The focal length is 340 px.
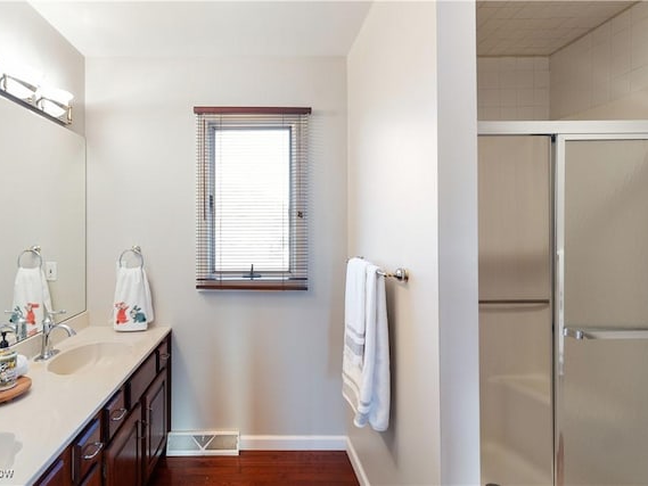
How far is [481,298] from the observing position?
1475mm

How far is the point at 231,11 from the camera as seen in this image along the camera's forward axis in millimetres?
1664

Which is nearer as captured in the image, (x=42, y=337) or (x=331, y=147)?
(x=42, y=337)

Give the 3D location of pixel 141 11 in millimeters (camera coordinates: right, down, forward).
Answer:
(-911, -1154, 1651)

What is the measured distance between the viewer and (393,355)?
141 cm

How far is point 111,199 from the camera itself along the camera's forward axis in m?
2.03

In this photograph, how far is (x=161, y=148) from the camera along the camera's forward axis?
2047 millimetres

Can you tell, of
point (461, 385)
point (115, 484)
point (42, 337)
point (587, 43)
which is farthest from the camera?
point (587, 43)

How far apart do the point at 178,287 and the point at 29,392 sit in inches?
37.0

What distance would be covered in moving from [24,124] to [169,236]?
0.86 meters

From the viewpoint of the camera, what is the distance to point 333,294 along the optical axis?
6.99ft

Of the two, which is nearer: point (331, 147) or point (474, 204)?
point (474, 204)

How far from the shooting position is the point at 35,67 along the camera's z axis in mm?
1639

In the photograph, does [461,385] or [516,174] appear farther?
[516,174]

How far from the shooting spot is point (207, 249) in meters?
2.08

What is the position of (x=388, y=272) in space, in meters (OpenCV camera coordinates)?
(0.28, 0.13, 1.44)

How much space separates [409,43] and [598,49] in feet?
4.75

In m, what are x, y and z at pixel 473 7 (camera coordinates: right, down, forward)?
(0.45, -0.72, 1.04)

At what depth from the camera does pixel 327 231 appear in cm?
213

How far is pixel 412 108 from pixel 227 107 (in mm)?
1297

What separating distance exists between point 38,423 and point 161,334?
3.08ft

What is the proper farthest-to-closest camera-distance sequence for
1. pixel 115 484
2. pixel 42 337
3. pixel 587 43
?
pixel 587 43 → pixel 42 337 → pixel 115 484

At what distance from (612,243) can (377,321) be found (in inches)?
43.1
